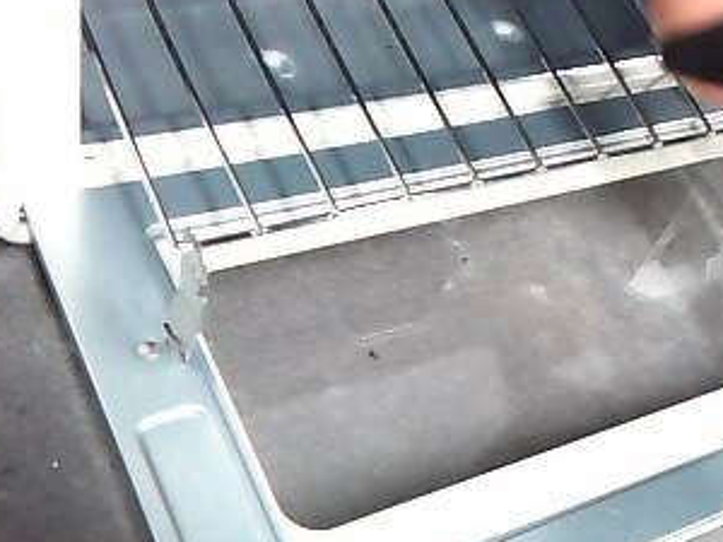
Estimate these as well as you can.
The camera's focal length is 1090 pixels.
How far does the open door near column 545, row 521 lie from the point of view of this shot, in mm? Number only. 310
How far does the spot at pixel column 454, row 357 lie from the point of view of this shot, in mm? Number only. 382
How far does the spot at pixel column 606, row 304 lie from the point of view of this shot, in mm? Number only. 412
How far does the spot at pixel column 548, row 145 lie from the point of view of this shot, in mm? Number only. 417
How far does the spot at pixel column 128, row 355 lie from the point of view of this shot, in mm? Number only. 321
